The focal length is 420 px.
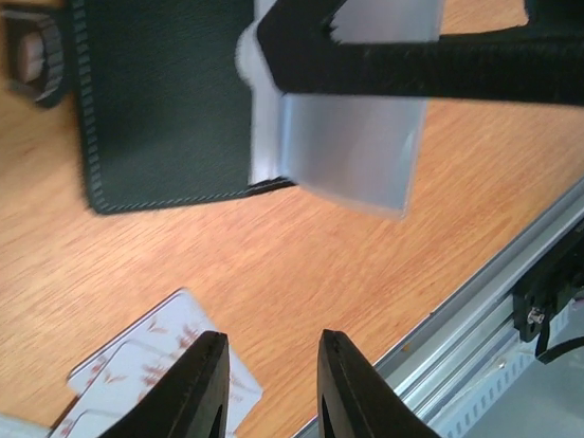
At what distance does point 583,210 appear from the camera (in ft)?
1.184

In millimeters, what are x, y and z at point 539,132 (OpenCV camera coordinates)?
(167, -58, 285)

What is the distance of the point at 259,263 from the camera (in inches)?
7.37

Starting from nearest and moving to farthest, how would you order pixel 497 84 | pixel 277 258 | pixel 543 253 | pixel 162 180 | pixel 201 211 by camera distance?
pixel 497 84, pixel 162 180, pixel 201 211, pixel 277 258, pixel 543 253

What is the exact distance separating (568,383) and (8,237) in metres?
0.576

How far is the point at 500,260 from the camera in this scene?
1.036 ft

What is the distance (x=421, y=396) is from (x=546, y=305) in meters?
0.140

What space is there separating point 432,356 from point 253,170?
21.7 cm

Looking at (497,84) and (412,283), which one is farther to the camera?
(412,283)

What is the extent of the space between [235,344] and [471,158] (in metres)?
0.173

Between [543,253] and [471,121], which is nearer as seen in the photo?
[471,121]

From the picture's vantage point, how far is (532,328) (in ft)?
1.210

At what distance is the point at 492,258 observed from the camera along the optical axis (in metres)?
0.308

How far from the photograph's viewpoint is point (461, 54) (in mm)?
68

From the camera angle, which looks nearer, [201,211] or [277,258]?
[201,211]

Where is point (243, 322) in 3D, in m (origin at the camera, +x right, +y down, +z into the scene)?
(-0.023, 0.048, 0.194)

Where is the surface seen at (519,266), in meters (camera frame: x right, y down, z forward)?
(0.178, 0.037, 0.333)

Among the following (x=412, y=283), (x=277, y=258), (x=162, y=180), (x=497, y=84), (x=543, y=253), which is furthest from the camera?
(x=543, y=253)

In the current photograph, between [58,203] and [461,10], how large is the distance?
20.2 centimetres

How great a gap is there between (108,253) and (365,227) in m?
0.128

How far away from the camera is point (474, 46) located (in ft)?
0.219

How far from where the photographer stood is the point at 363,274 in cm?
23.1

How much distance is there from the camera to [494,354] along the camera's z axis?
0.353 metres
